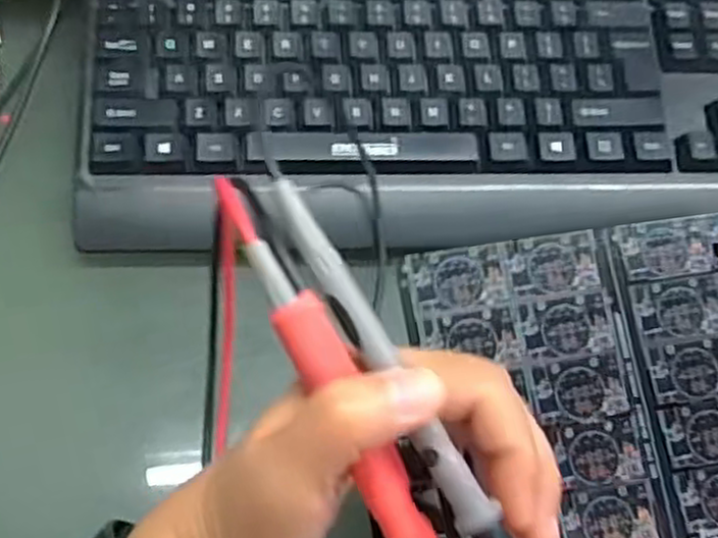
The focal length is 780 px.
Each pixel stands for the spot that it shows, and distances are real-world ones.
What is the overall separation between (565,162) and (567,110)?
0.096 feet

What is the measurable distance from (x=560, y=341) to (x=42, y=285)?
0.914 ft

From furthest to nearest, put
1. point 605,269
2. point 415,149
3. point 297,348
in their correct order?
point 415,149
point 605,269
point 297,348

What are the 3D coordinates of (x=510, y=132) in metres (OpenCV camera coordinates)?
(0.074, -0.066, 0.402)

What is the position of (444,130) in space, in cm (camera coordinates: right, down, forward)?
(4.1, -6.7, 39.8)

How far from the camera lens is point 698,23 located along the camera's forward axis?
0.439 meters

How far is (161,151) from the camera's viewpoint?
0.377 metres

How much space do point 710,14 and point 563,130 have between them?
11.4cm

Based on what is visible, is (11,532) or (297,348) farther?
(11,532)

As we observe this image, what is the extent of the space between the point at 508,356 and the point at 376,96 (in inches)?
6.59

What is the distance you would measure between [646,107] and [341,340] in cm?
26.5

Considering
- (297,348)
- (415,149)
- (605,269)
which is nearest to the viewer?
(297,348)

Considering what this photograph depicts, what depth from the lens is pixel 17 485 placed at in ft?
1.348

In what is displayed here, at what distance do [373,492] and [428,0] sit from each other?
0.290 m

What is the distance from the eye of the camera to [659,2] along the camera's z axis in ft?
1.452

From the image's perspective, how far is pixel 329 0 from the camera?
419 mm

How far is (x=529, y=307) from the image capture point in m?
0.297

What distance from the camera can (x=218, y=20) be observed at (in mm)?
407

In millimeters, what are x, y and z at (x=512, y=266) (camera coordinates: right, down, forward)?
(57, 0, 301)

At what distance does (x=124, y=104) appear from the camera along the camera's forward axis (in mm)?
385

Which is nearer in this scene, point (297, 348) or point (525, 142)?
point (297, 348)

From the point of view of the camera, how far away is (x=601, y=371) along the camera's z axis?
296 mm

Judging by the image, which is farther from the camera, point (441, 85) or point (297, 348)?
point (441, 85)
